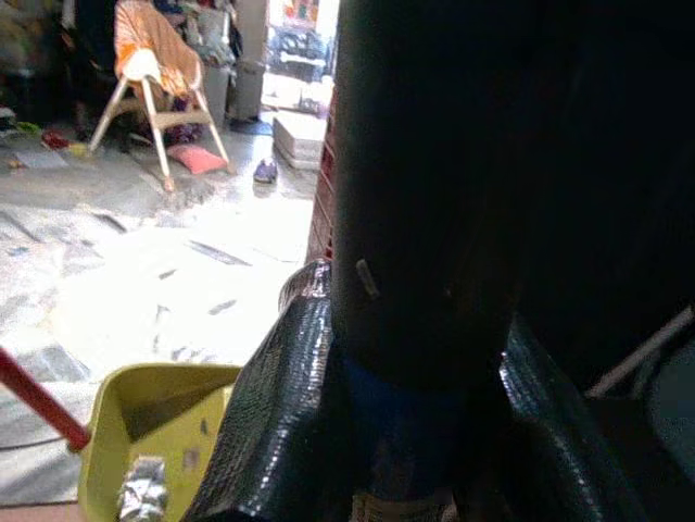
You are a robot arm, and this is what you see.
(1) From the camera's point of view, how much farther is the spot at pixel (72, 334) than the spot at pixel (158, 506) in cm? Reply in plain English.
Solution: That's about 63.1 cm.
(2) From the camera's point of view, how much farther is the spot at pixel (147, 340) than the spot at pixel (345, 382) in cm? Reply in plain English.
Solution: That's about 117.0 cm.
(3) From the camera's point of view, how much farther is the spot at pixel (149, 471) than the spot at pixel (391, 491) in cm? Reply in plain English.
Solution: That's about 54.0 cm.
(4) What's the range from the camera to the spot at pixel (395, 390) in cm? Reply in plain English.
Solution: 6.1 cm, roughly.
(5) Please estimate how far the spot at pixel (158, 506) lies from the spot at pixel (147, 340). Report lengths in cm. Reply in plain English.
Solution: ~73.4 cm
